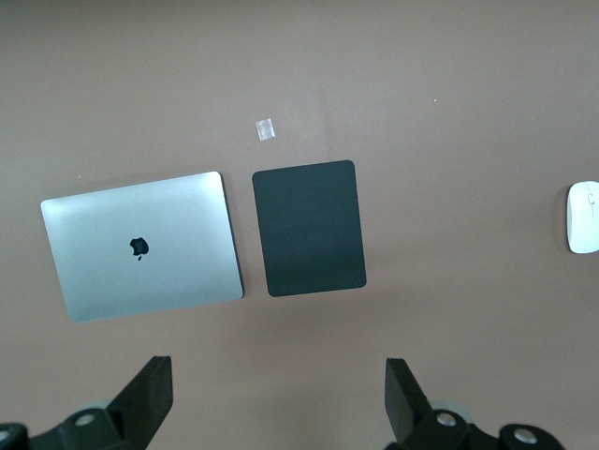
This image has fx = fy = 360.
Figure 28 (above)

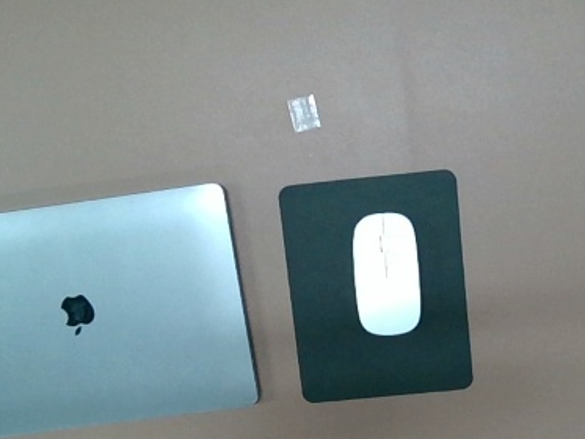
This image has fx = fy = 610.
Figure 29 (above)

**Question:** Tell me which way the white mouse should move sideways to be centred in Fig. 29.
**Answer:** left

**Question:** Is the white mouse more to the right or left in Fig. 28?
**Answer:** right

